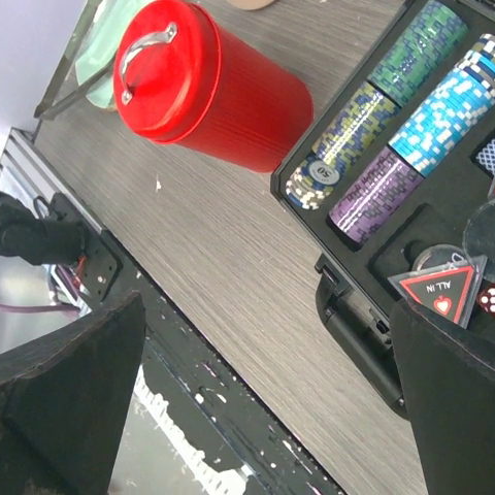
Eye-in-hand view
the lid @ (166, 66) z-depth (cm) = 33.0
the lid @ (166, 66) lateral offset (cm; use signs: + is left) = 7.7
